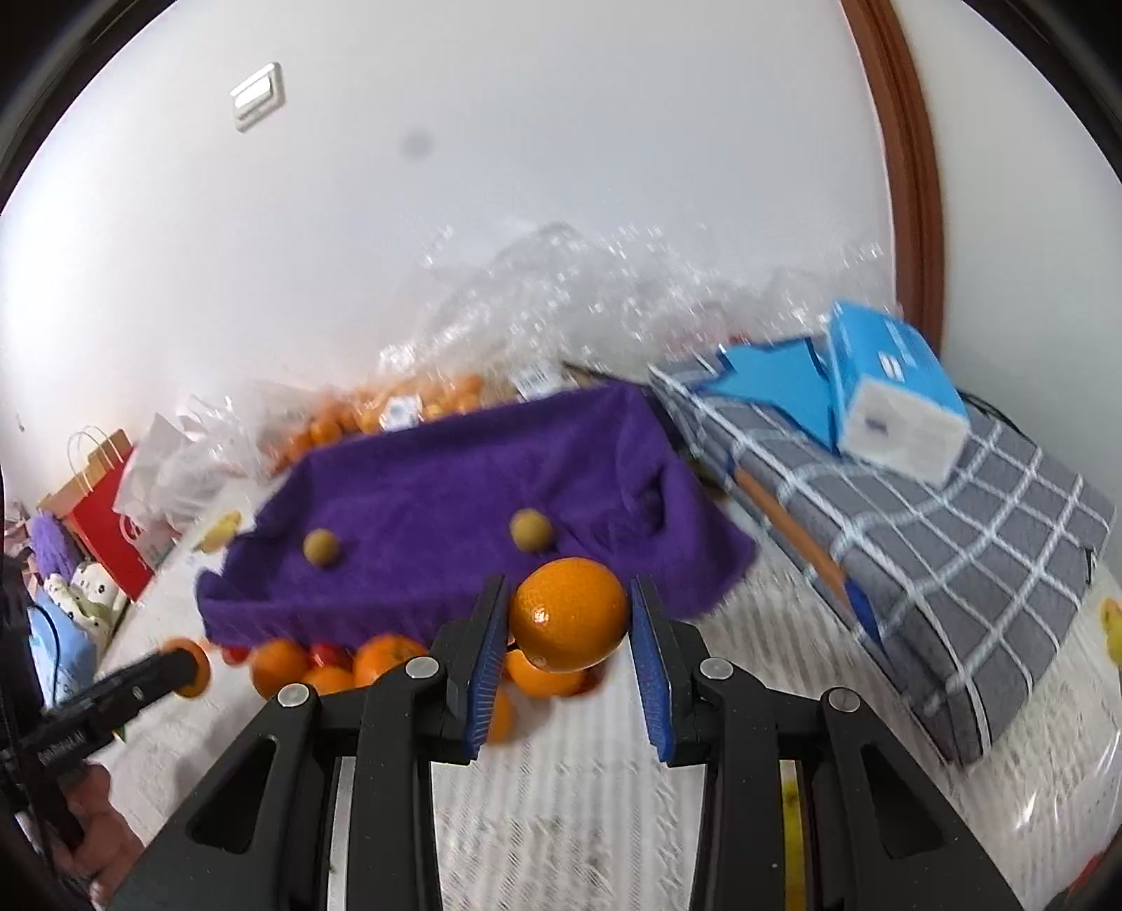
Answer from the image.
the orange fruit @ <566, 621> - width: 3.2 cm
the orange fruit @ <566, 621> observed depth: 10.4 cm
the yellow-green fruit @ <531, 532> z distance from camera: 24.5 cm
